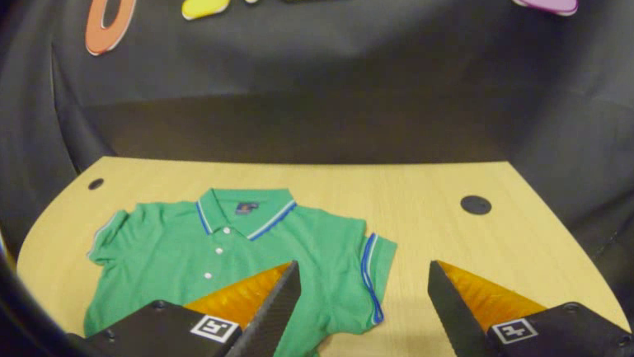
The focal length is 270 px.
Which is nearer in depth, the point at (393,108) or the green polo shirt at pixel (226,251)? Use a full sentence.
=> Of the point at (393,108) and the green polo shirt at pixel (226,251), nearest the camera position is the green polo shirt at pixel (226,251).
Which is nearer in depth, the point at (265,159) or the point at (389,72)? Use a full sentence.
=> Of the point at (265,159) and the point at (389,72), nearest the camera position is the point at (389,72).
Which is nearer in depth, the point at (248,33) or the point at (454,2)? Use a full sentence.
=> Of the point at (248,33) and the point at (454,2), nearest the camera position is the point at (454,2).
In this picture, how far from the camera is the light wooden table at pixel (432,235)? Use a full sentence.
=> Relative to the camera, the light wooden table at pixel (432,235) sits at a depth of 34.0 centimetres.
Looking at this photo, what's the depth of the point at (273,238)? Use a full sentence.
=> From where the picture was taken, the point at (273,238) is about 35.9 centimetres away.
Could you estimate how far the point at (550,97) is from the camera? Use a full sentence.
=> Looking through the camera, the point at (550,97) is about 32.0 centimetres away.
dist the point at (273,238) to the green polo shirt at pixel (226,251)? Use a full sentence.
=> The point at (273,238) and the green polo shirt at pixel (226,251) are 7.2 centimetres apart.
